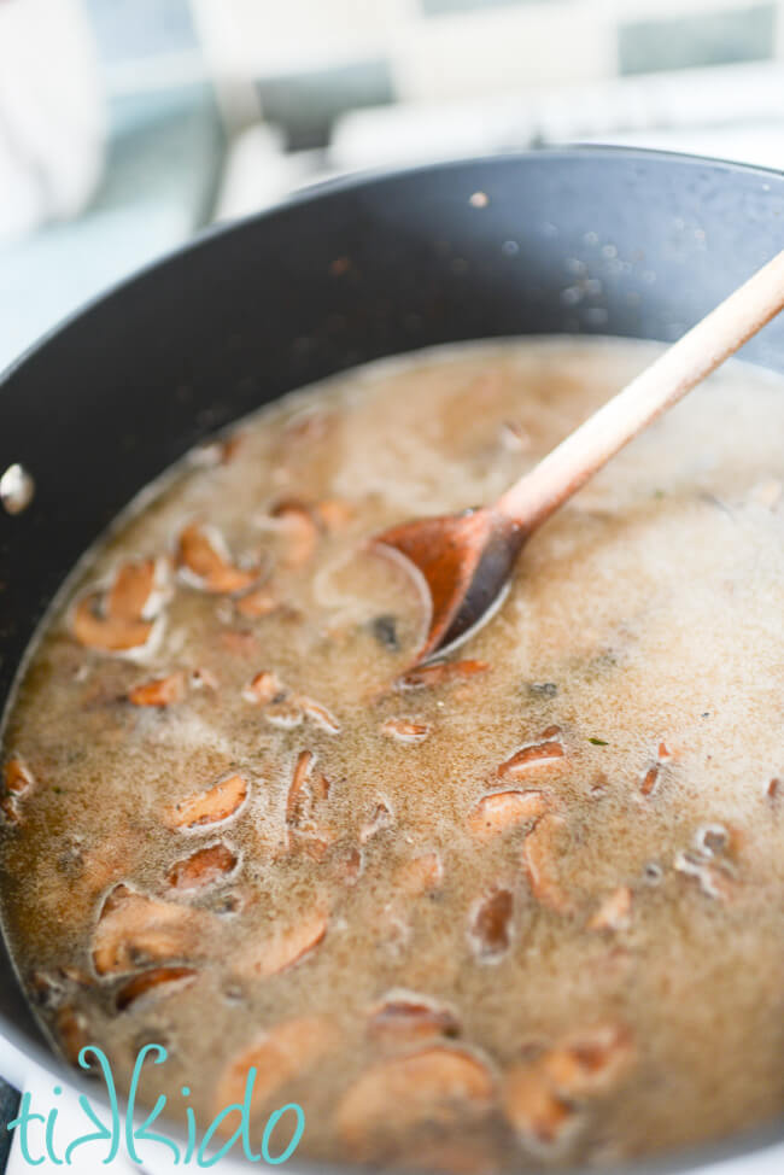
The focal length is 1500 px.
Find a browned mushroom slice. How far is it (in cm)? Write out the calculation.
Pixel: (414, 1097)
Edge pixels: (337, 1123), (489, 1071)
Apparent size = sqrt((489 - 337)^2 + (1123 - 1071)^2) = 161 px
Physical size: about 4.2 cm
Distance from the camera = focal length * physical size / apparent size = 1500 * 4.2 / 161 = 39.1 cm
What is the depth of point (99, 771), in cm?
48.7
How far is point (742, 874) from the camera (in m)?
0.42
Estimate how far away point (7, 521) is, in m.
0.51
